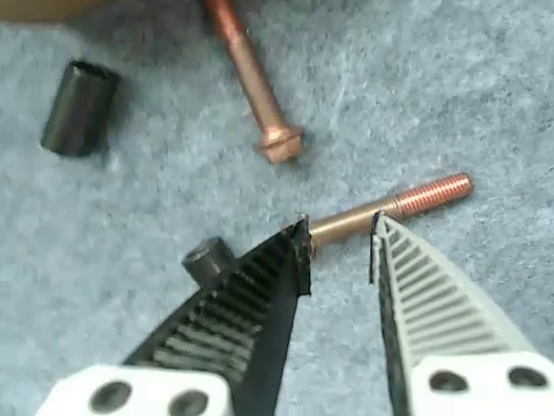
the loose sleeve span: 35 mm.
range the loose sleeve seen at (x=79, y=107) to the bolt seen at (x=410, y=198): 124 mm.
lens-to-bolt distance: 181 mm.
